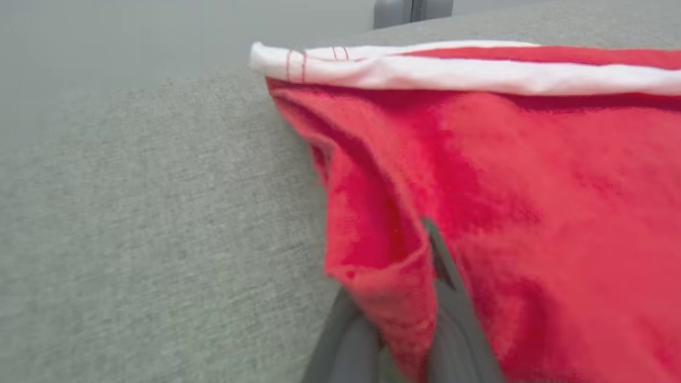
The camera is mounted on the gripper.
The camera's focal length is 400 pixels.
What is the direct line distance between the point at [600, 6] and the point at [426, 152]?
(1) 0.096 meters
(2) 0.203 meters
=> 2
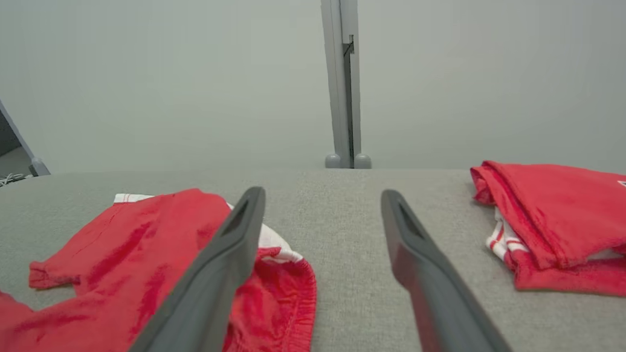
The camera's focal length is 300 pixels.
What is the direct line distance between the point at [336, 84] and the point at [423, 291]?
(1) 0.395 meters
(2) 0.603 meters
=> 2
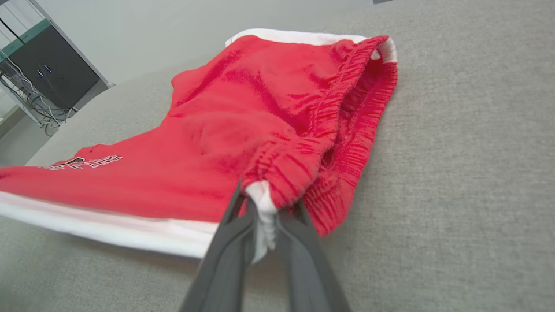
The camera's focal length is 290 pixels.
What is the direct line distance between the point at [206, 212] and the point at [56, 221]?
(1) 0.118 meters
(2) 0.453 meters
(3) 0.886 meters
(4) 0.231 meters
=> 1
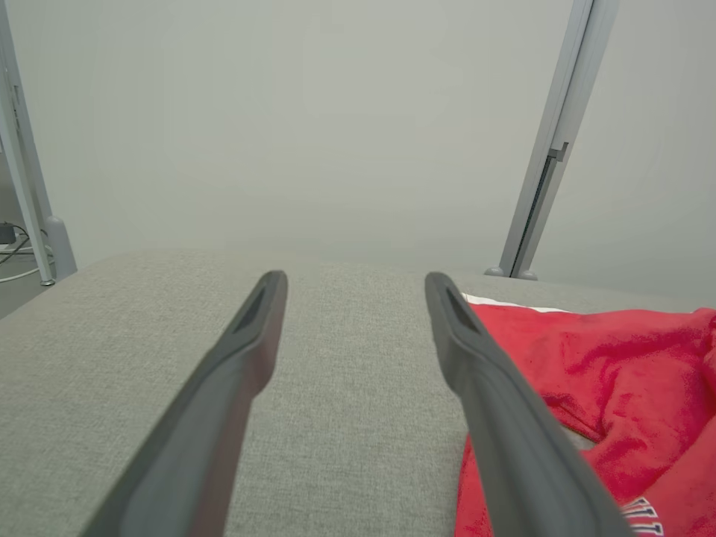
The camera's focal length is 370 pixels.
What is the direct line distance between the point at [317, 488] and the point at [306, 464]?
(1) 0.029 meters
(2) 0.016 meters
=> 2
